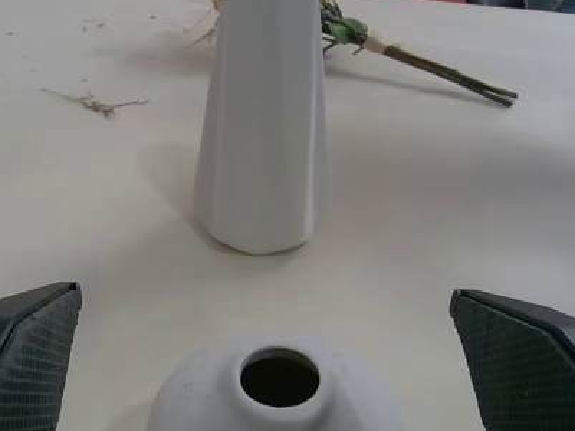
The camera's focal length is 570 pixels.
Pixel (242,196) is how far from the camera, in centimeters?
31
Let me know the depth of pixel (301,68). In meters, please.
0.28
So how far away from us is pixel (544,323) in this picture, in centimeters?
8
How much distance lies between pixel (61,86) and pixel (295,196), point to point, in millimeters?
301
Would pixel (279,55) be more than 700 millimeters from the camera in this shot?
nope
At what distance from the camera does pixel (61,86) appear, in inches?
20
